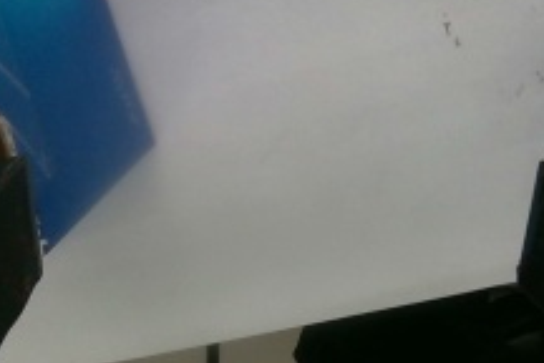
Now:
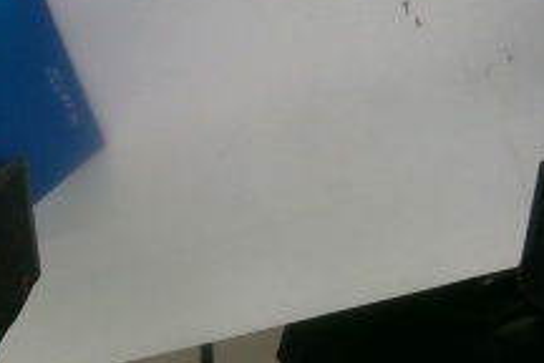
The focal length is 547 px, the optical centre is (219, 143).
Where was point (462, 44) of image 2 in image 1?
[497, 64]
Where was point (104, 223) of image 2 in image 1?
[148, 218]
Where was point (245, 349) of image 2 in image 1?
[245, 357]
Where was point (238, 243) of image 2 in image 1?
[275, 243]
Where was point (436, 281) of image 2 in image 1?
[462, 287]
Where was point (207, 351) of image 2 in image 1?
[214, 353]
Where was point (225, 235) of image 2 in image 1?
[263, 235]
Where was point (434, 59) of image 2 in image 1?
[471, 77]
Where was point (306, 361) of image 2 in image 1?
out of view
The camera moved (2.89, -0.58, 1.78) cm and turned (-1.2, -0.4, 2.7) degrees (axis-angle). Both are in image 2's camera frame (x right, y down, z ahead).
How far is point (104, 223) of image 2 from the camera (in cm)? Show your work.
Match in image 1: (148, 218)
Lens distortion: small
Corrected for the turn = (148, 218) rotated by (1.2, 0.4, -2.7) degrees = (155, 209)
Disparity in x = 155 - 104 = 51 px
Pixels from centre = 155 - 219 = -64 px
Depth = (focal length * move right - pixels from centre * move ahead) / disparity = (547 * 2.89 - (-64) * 1.78) / 51 = (1580.83 - (-113.92)) / 51 = 1694.75 / 51 = 33.2 cm
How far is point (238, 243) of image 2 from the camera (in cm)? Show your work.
Match in image 1: (275, 243)
Lens distortion: small
Corrected for the turn = (275, 243) rotated by (1.2, 0.4, -2.7) degrees = (283, 228)
Disparity in x = 283 - 238 = 45 px
Pixels from centre = 283 - 219 = 64 px
Depth = (focal length * move right - pixels from centre * move ahead) / disparity = (547 * 2.89 - 64 * 1.78) / 45 = (1580.83 - 113.92) / 45 = 1466.91 / 45 = 32.6 cm
